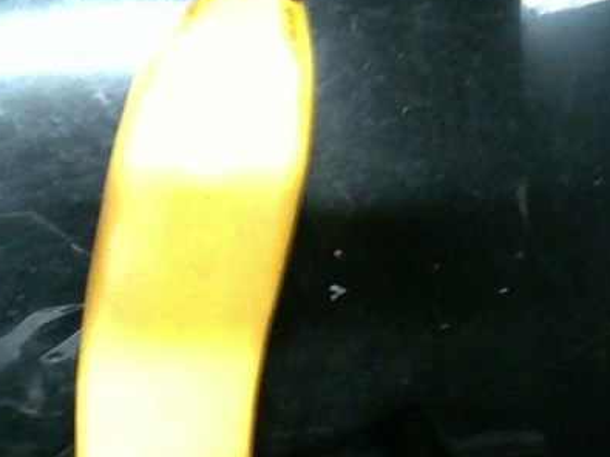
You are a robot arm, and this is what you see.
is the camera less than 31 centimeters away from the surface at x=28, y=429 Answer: Yes
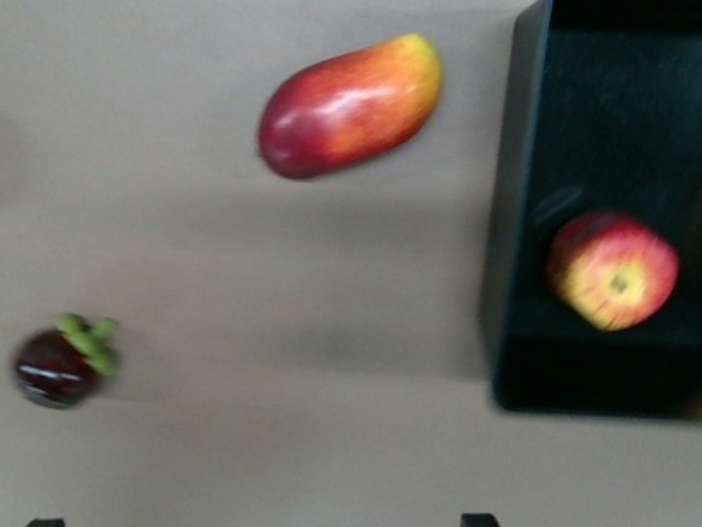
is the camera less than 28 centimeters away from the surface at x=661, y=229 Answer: No
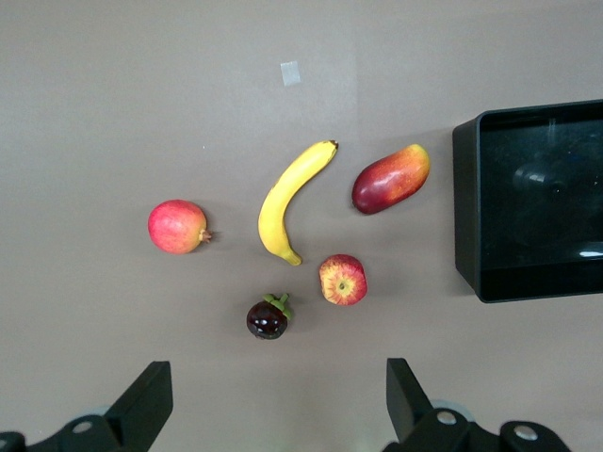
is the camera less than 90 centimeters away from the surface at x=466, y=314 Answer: Yes
